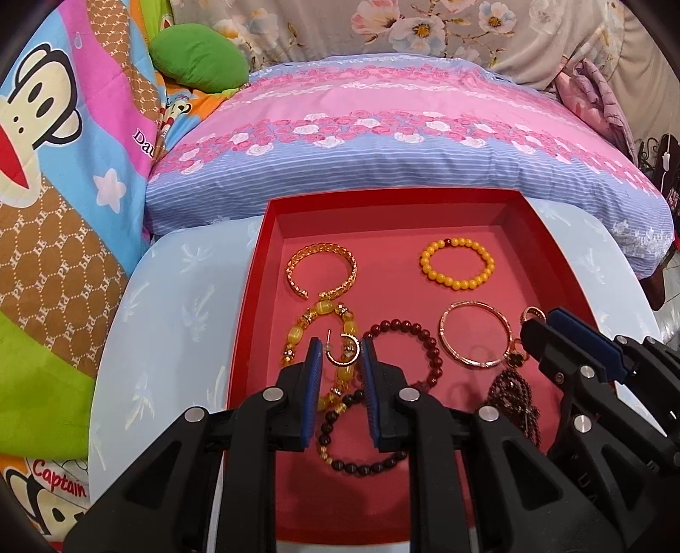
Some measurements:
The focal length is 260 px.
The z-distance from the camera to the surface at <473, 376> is 159 mm.
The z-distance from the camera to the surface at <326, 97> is 435 mm.
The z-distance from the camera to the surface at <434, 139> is 297 mm.
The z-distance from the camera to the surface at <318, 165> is 288 mm.
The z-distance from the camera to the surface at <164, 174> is 316 mm.
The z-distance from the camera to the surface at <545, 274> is 176 mm.
